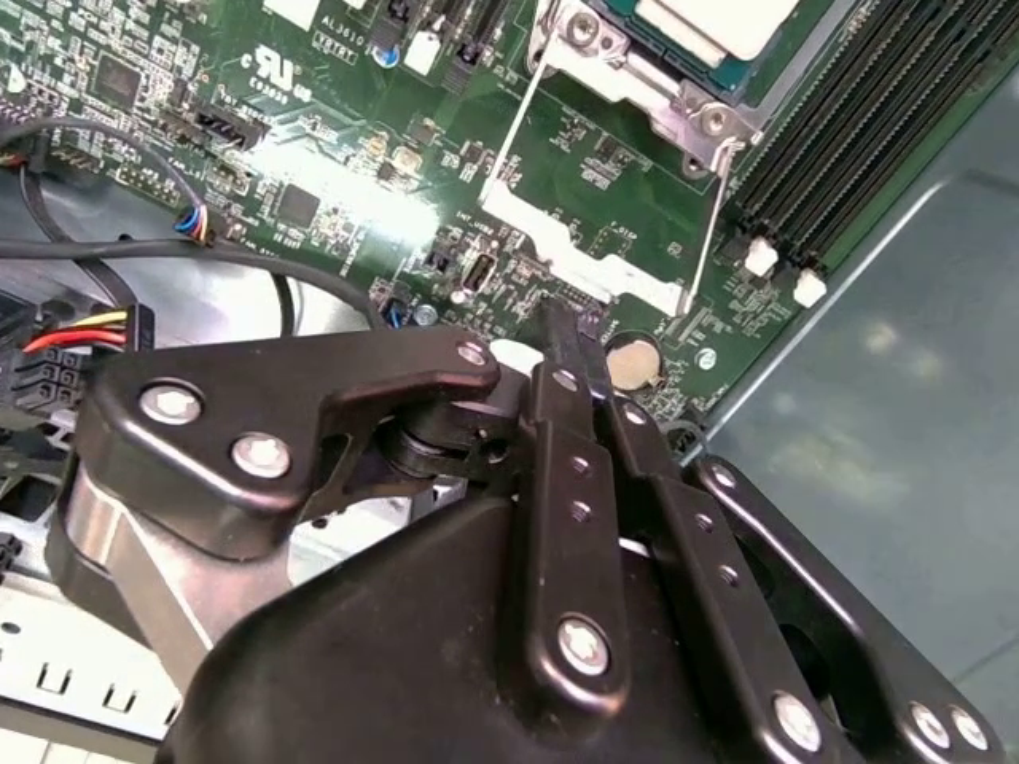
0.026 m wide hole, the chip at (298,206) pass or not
Yep.
